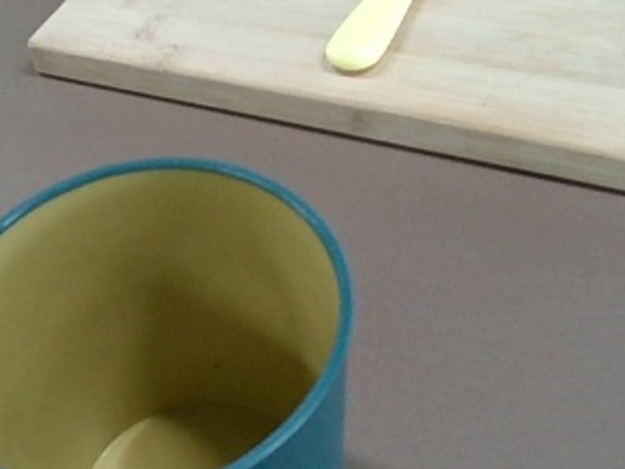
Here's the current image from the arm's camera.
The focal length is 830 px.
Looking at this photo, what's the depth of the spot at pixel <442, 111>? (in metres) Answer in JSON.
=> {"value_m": 0.31}
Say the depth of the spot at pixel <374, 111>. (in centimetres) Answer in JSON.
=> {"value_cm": 32}
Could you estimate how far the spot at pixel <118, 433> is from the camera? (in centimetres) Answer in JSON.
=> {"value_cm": 24}
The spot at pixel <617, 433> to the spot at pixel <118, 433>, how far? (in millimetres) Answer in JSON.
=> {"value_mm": 143}
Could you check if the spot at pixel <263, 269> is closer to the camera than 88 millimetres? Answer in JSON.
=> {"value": false}
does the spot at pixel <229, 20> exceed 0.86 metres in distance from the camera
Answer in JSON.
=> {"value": false}
